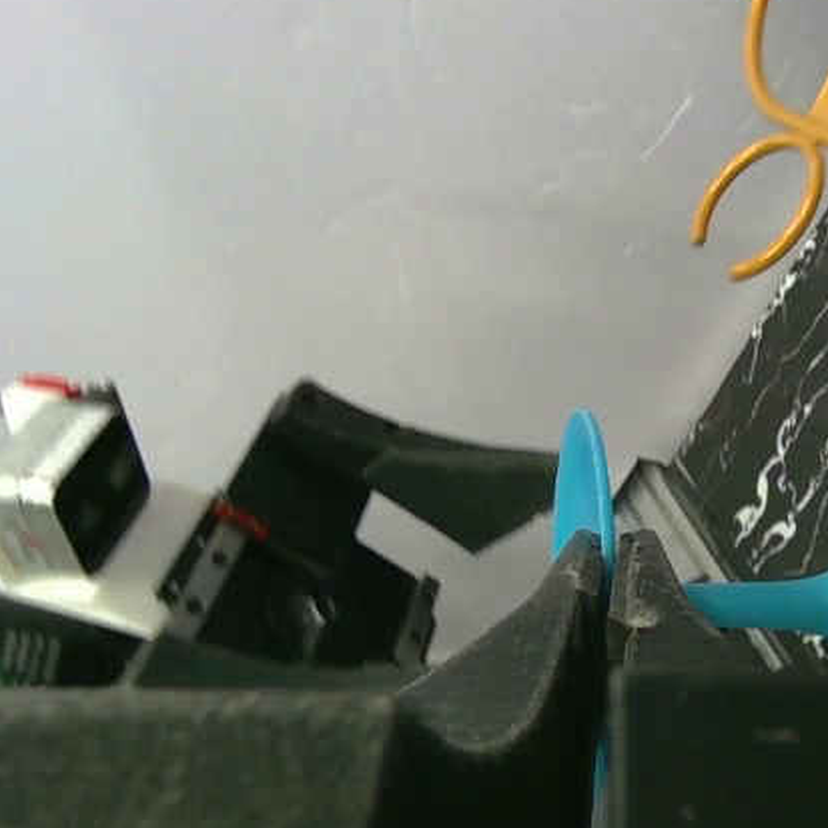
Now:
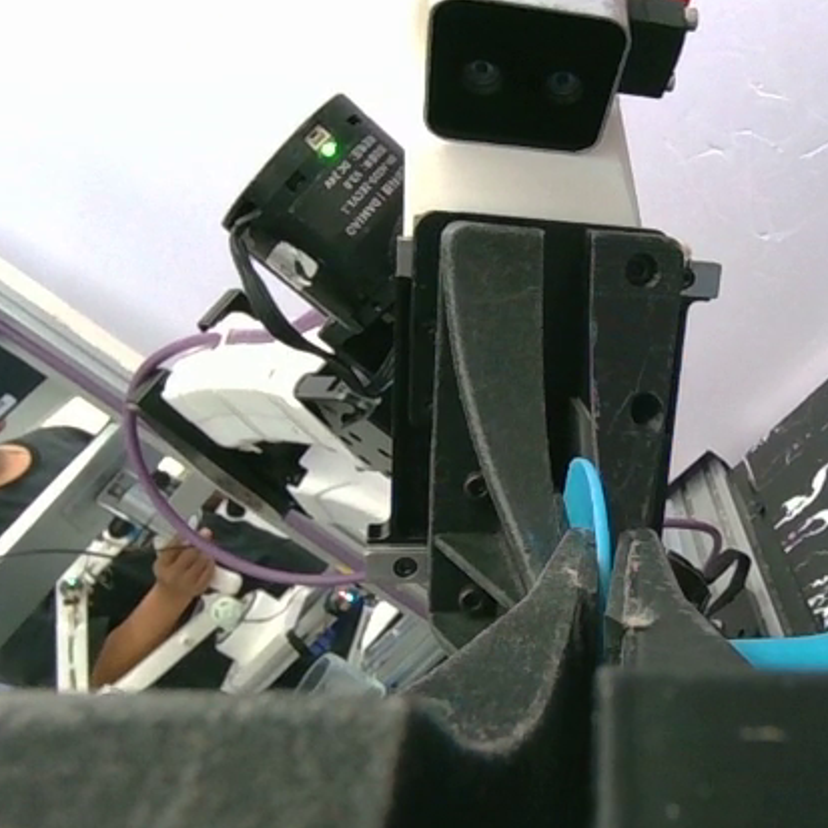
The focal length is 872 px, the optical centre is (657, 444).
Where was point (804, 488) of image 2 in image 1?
[751, 497]
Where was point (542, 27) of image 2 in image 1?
moved
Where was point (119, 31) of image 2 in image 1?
out of view
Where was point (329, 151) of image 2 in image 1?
hidden
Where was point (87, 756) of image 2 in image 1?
on the gripper
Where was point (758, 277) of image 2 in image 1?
[634, 289]
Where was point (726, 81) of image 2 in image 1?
[536, 112]
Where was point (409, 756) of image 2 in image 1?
on the gripper
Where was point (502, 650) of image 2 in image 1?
on the gripper
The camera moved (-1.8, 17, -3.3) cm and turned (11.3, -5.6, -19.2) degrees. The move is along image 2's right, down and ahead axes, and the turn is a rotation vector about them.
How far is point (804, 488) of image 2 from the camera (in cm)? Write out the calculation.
Same point in image 1: (751, 497)
Lens distortion: small
Without the rotation = (751, 497) rotated by (-11.3, 5.6, 19.2) degrees = (788, 718)
Parallax in y = 718 - 488 = 230 px
Pixels from centre = 718 - 444 = 274 px
Depth = (focal length * move down - pixels from centre * move ahead) / parallax = (872 * 17 - 274 * (-3.3)) / 230 = (14824 - (-904.2)) / 230 = 15728.2 / 230 = 68.4 cm
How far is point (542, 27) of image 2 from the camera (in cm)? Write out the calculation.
Same point in image 1: it moved, so can't triangulate
Depth by eye ≈ 18.0 cm
